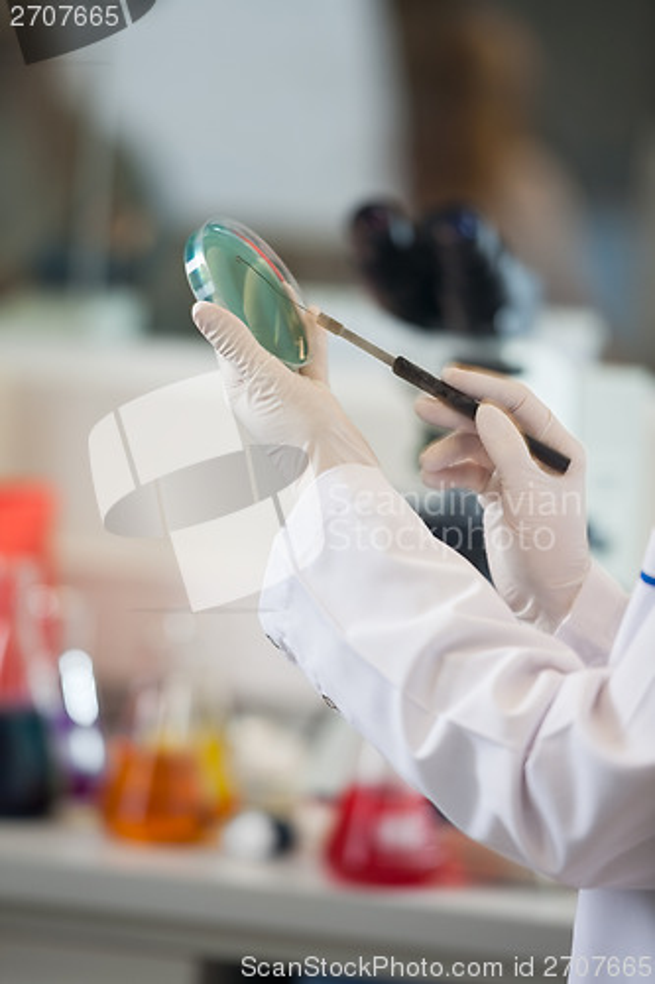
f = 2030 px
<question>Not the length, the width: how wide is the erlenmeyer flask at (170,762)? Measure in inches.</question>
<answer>3.7in</answer>
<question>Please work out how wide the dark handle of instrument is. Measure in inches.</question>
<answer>0.4in</answer>
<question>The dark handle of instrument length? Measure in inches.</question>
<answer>4.4in</answer>
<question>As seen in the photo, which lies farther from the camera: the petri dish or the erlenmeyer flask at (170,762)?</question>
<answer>the erlenmeyer flask</answer>
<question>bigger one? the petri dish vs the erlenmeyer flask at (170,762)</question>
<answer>the erlenmeyer flask</answer>
